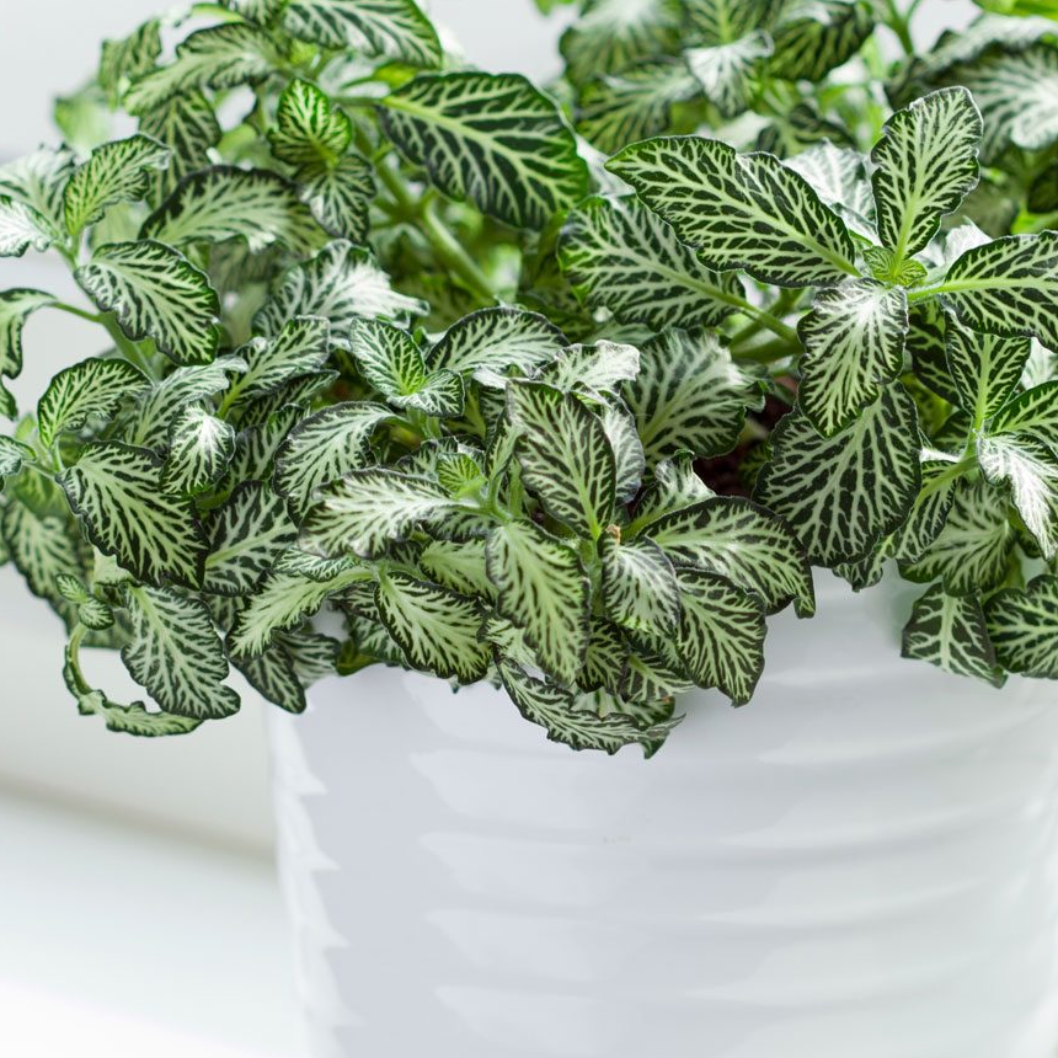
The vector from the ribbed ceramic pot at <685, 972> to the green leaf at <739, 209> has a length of 128mm.
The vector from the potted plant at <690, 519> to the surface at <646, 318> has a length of 36mm.
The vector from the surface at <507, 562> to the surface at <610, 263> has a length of 53mm.
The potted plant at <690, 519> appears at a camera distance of 509mm.
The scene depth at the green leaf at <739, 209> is 510mm.
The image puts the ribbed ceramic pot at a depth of 551mm.
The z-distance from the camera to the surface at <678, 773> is 540mm.
